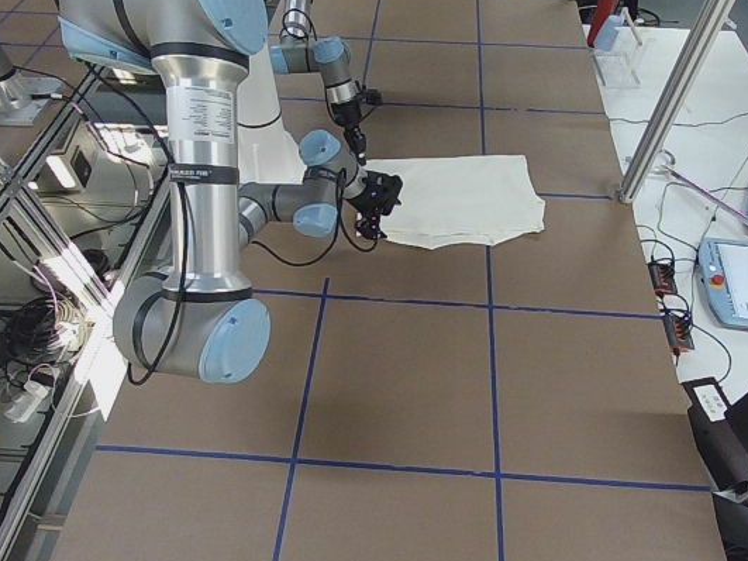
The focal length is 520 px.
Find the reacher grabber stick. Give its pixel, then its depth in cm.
(661, 168), 166.1 cm
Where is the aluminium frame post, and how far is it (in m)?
(717, 7), 1.012 m
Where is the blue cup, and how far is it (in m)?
(605, 38), 1.962 m
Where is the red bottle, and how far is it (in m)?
(606, 4), 1.977 m
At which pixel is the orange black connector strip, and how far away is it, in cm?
(678, 323), 127.4 cm
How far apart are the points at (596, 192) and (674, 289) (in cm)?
33.7
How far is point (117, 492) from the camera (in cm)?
98.3
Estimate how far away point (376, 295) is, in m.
1.250
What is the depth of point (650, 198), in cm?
159.2
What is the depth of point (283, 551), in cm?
92.6
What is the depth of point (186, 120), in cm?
62.9
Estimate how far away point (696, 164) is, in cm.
169.5
